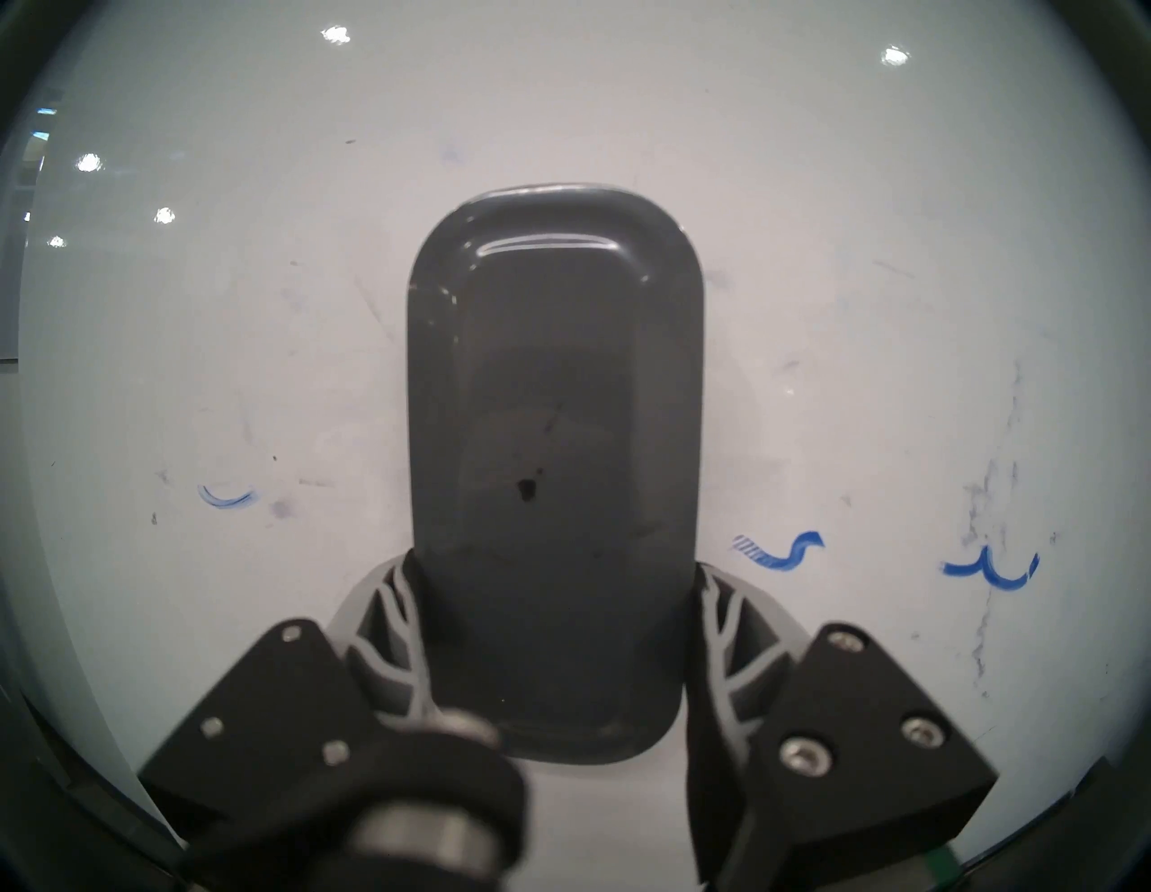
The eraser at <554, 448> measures 6.1 cm across.
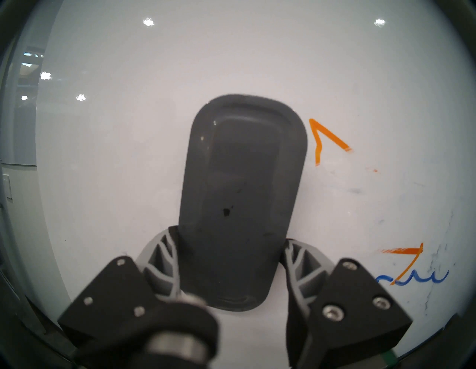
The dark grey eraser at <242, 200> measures 6.2 cm across.
